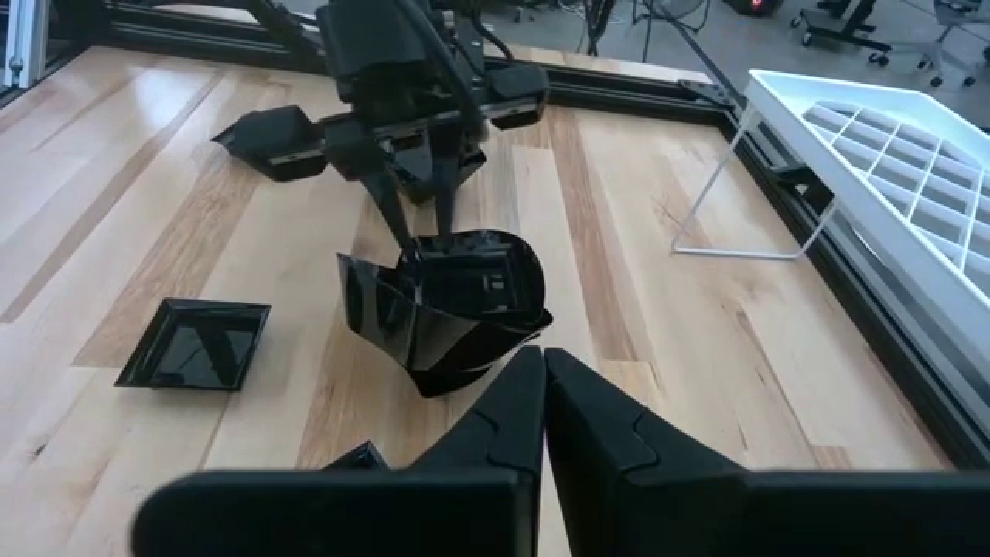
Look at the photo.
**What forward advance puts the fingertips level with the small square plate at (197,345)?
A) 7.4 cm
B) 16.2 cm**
B

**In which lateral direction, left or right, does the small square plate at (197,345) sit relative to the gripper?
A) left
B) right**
A

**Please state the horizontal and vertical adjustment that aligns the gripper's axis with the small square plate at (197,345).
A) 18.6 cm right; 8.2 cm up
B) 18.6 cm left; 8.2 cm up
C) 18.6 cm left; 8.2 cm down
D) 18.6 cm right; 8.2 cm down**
C

